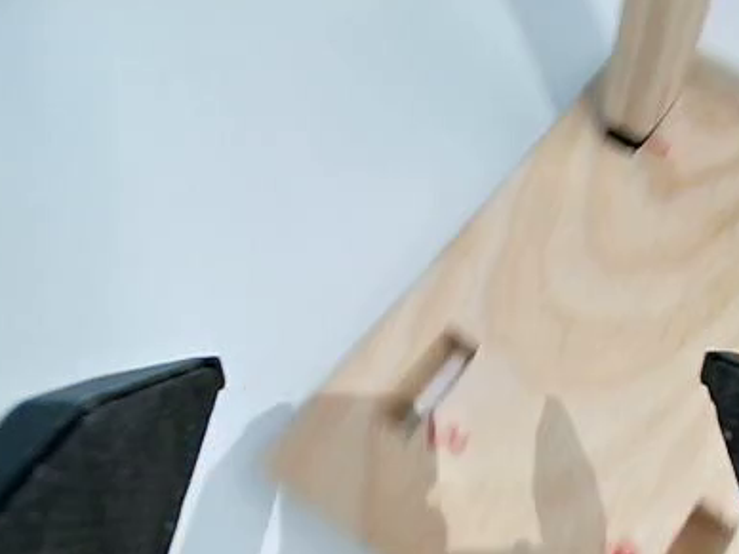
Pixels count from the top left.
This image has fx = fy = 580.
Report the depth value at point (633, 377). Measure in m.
Roughly 0.168 metres.
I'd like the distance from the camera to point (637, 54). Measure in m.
That's 0.188 metres.
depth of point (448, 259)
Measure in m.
Its depth is about 0.193 metres.
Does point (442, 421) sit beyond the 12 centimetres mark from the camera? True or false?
true
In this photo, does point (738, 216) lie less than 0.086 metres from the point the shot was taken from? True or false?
false
